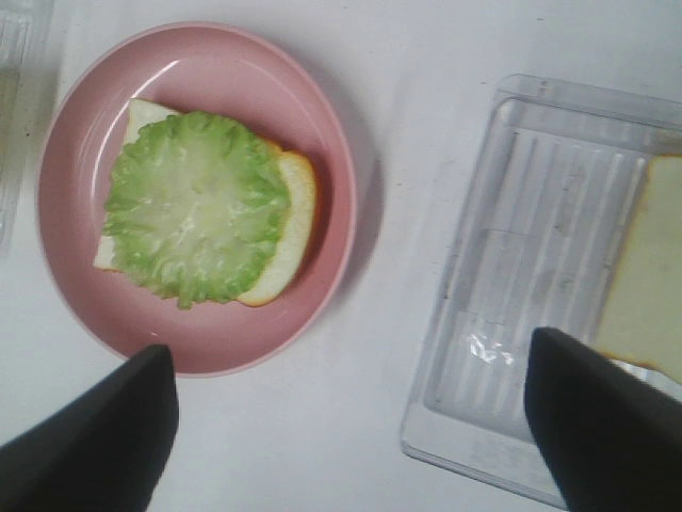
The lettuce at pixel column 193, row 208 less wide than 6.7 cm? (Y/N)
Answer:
N.
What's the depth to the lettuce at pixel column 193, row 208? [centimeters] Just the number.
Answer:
31.8
